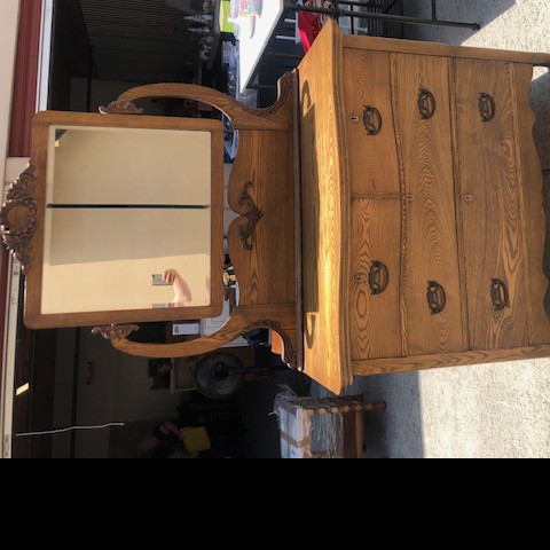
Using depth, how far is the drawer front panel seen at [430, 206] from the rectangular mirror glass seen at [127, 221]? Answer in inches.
36.4 inches
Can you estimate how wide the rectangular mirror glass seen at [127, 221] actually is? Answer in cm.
62.8 centimetres
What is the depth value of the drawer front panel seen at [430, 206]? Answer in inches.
84.8 inches
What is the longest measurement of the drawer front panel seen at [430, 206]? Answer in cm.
91.7 centimetres
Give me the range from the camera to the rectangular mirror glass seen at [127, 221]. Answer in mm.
2091 millimetres
